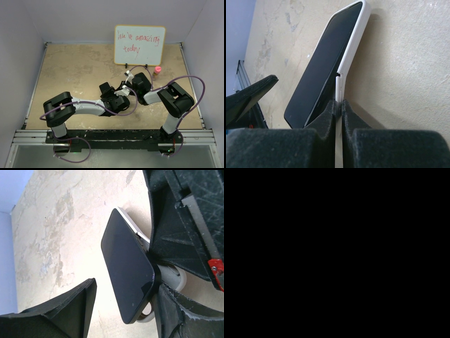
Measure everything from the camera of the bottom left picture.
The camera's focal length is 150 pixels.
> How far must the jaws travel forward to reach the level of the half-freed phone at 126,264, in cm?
~2.0cm
